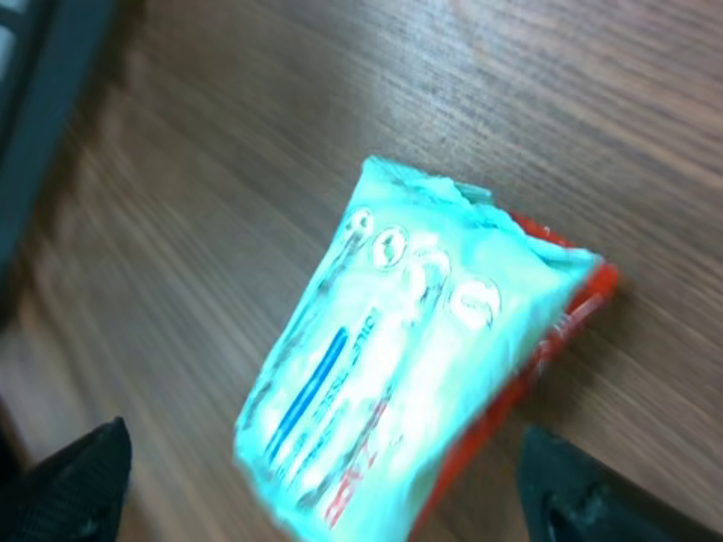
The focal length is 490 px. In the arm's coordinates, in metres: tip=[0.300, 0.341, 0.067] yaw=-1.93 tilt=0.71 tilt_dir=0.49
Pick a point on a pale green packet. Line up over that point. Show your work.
Pale green packet: at (437, 295)
Going straight down, the gripper lands at: (397, 408)
Error right in the picture ≈ 0.009 m
Error up in the picture ≈ 0.029 m
Picture right, in the arm's axes = (cos(yaw), sin(yaw)) = (cos(-1.93), sin(-1.93)) = (-0.352, -0.936)
Picture up, in the arm's axes = (-sin(yaw), cos(yaw)) = (0.936, -0.352)
Move = error right · picture right + error up · picture up = 0.009 · (-0.352, -0.936) + 0.029 · (0.936, -0.352) = (0.024, -0.019) m
New position = tip + move = (0.300, 0.341) + (0.024, -0.019) = (0.324, 0.322) m
Distance to move = √(0.024² + (-0.019)²) = 0.031 m
Lined up already (within 0.02 m)? 0.031 ≥ 0.02, so no
